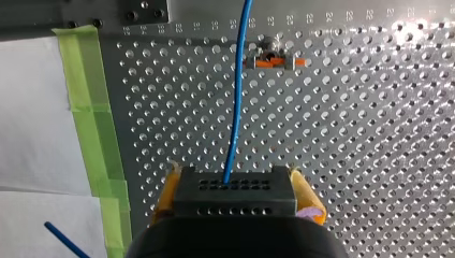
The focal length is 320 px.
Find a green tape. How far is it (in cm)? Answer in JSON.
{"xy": [91, 108], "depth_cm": 39.7}
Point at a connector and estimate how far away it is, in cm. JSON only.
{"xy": [234, 192], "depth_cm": 10.7}
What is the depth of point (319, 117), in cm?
37.0
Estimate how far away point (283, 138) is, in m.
0.383
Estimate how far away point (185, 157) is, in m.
0.406
